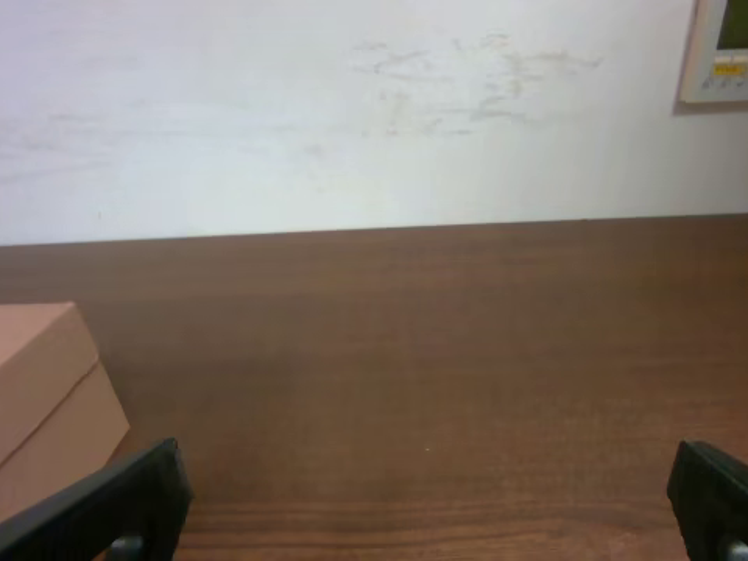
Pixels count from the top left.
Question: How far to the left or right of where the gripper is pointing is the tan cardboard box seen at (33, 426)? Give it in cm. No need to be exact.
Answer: Left by 20 centimeters

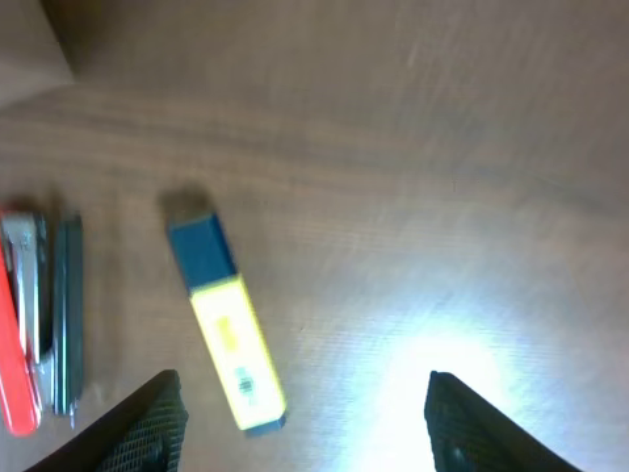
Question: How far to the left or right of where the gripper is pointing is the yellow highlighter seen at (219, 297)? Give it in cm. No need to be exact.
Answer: Left by 4 centimeters

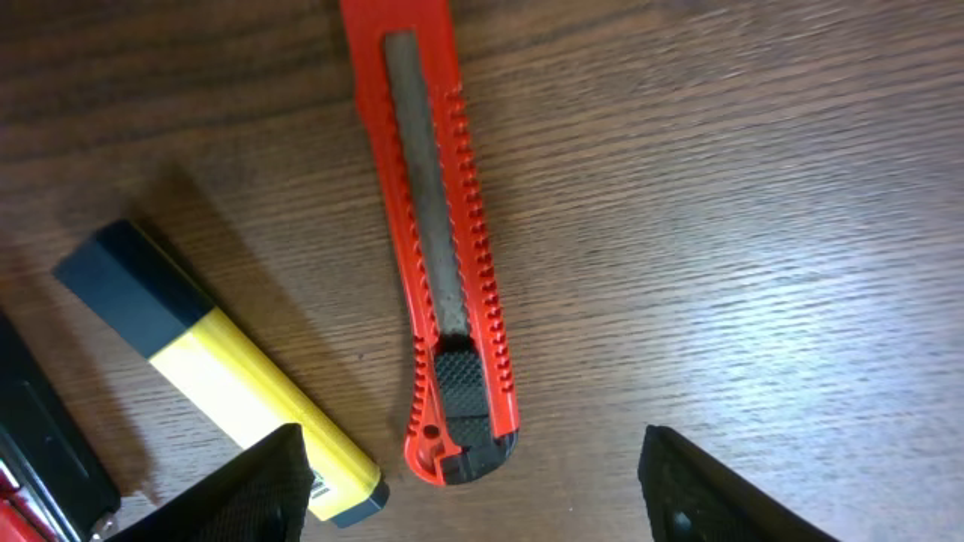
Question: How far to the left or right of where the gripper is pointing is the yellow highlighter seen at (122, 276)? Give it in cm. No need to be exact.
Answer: Left by 9 centimeters

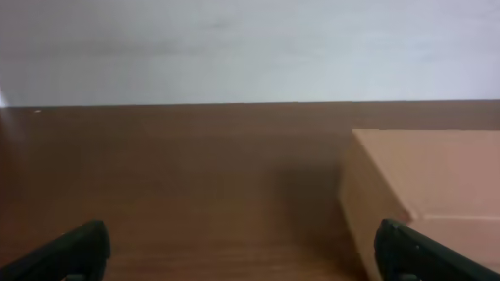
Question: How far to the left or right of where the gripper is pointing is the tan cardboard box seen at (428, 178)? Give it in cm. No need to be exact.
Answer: Right by 15 centimeters

